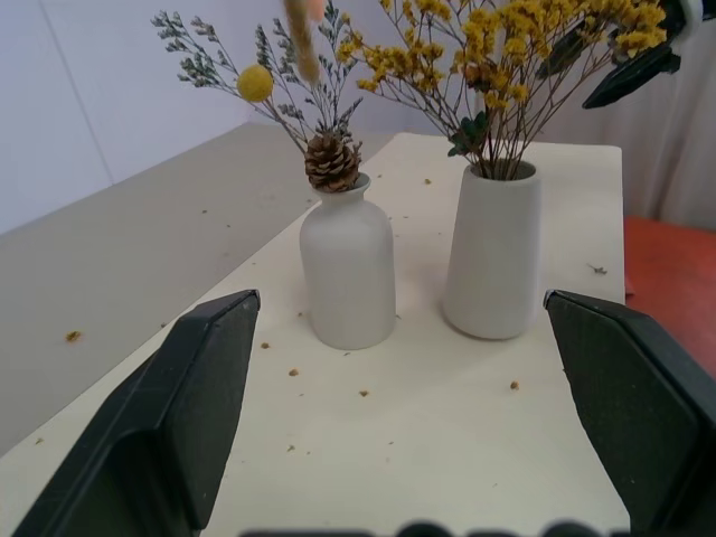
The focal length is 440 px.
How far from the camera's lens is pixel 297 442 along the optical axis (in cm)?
30.8

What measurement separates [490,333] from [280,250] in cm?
26.1

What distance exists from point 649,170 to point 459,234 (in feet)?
3.682

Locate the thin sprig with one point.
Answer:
(293, 95)

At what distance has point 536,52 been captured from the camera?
240 millimetres

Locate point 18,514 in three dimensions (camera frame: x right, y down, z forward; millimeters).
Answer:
(-216, 155, 278)

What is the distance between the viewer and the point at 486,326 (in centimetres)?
36.4

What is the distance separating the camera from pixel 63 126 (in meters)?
0.653

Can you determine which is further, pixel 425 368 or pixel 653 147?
pixel 653 147

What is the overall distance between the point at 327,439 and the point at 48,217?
590 mm

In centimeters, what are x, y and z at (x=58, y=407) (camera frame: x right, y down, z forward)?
(-23.8, 10.9, 34.8)

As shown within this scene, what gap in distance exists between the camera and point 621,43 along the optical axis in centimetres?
22.1

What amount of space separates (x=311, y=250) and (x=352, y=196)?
5.2 cm

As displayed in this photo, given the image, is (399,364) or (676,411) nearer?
(676,411)

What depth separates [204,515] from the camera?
0.230 ft

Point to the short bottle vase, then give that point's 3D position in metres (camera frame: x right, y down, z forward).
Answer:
(347, 270), at (-0.008, 0.000, 0.338)

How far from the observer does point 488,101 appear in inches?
10.48

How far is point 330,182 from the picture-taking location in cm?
31.6

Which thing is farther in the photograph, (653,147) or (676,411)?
(653,147)
